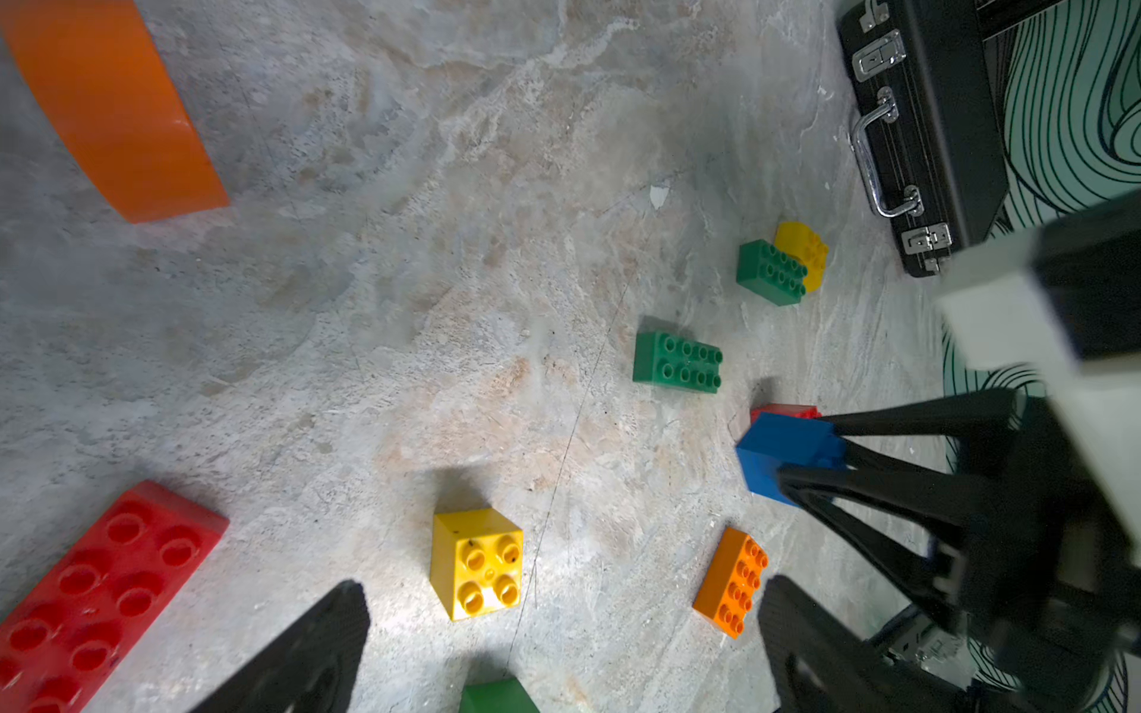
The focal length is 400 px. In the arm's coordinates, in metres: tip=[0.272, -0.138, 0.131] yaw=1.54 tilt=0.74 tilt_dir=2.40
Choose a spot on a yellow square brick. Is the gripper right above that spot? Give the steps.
Yellow square brick: at (478, 561)
Where the gripper would land: (437, 485)
Offset right in the image ≈ 0.009 m
Offset up in the image ≈ -0.024 m
Image right, in the arm's axes = (cos(yaw), sin(yaw)) = (cos(1.54), sin(1.54)) = (0.031, 1.000)
Image up, in the arm's axes = (-sin(yaw), cos(yaw)) = (-1.000, 0.031)
Move = offset right × image right + offset up × image up = 0.009 × (0.031, 1.000) + (-0.024) × (-1.000, 0.031) = (0.024, 0.008) m
Goal = tip + move = (0.272, -0.138) + (0.024, 0.008) = (0.296, -0.130) m
Distance to move = √(0.024² + 0.008²) = 0.025 m
Lined up (within 0.02 m)? 0.025 ≥ 0.02, so no
